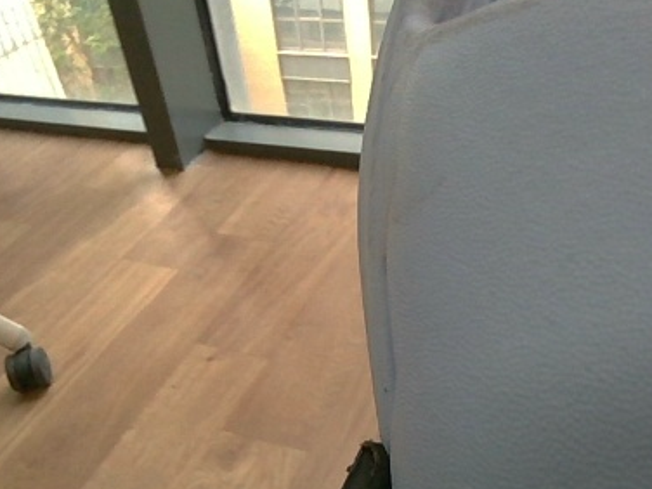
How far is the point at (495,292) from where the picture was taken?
It's about 7.0 centimetres away.

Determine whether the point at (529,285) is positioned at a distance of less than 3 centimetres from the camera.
No

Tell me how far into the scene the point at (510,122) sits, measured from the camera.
It's roughly 7.8 centimetres from the lens.

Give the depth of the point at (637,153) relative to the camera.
About 6.9 centimetres from the camera.

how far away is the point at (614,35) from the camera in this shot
The camera is 7.7 centimetres from the point at (614,35).

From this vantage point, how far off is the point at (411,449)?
The camera is 7.2 centimetres from the point at (411,449).

